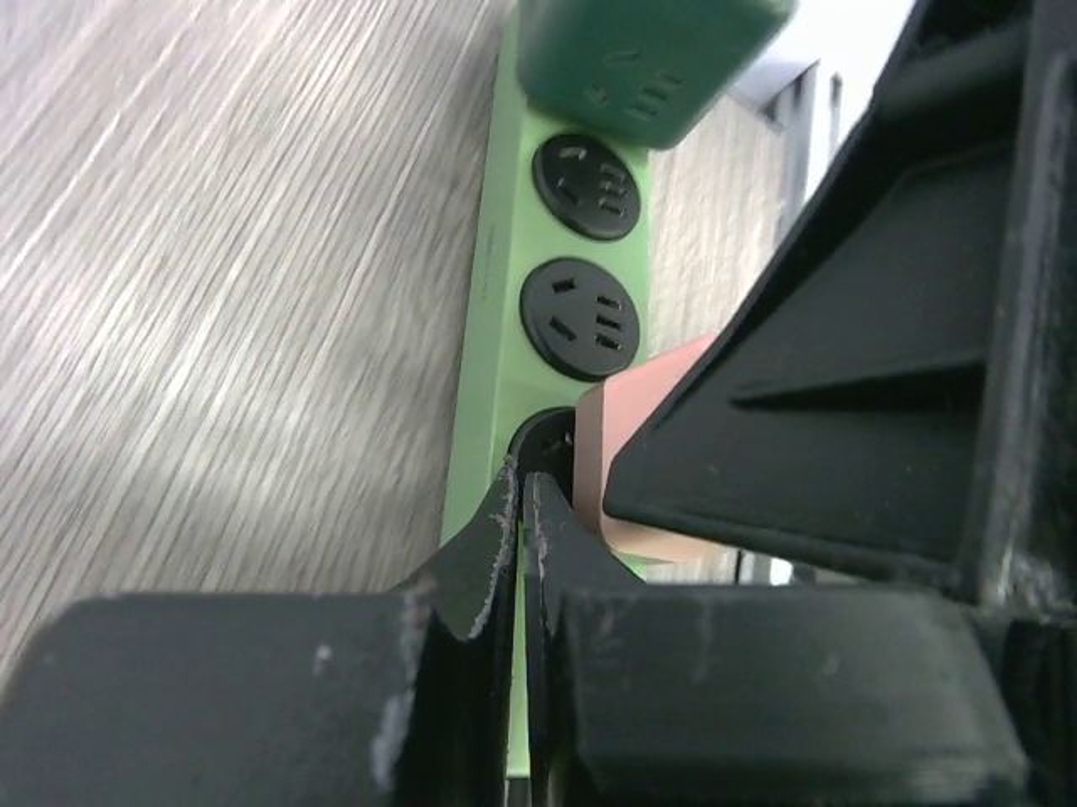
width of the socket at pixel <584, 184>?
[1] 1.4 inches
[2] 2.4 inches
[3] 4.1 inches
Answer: [1] 1.4 inches
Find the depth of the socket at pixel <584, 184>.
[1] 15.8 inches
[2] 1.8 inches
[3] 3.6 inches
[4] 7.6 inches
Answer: [4] 7.6 inches
